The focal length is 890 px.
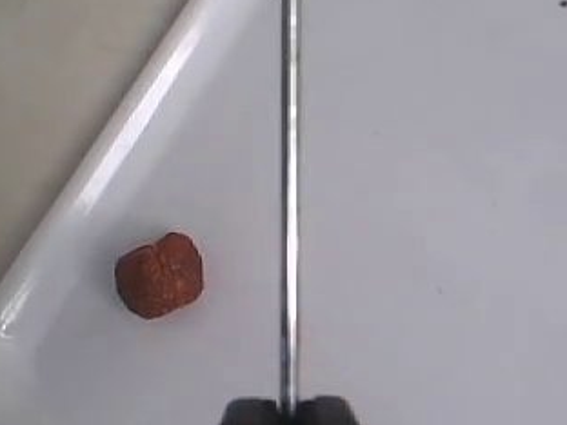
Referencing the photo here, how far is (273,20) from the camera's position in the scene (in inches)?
11.24

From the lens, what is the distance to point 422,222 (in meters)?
0.24

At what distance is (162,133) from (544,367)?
0.452 feet

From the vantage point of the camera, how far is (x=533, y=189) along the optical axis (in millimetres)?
233

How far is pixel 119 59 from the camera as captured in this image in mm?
308

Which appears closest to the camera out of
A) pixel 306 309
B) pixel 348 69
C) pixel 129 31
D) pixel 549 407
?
pixel 549 407

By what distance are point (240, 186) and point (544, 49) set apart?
0.09 metres

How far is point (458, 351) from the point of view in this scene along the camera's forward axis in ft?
0.74

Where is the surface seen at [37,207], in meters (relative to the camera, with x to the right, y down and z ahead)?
(-0.082, -0.002, 0.298)

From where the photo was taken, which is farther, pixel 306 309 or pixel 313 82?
pixel 313 82

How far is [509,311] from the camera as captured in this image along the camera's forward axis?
225mm

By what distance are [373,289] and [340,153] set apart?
0.141 feet

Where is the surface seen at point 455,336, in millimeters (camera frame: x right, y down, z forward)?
(44, 32, 228)

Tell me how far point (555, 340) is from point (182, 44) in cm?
14.7

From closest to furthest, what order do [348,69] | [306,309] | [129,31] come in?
[306,309] < [348,69] < [129,31]

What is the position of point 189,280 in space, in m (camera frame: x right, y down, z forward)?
(-0.026, 0.019, 0.250)

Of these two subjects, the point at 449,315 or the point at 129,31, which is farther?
the point at 129,31

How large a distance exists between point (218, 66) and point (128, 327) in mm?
88

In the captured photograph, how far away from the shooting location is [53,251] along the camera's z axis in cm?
28.0

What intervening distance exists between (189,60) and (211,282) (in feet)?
0.25

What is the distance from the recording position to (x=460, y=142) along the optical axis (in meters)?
0.25

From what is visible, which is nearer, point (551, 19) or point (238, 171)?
point (551, 19)

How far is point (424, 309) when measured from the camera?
23.3 centimetres
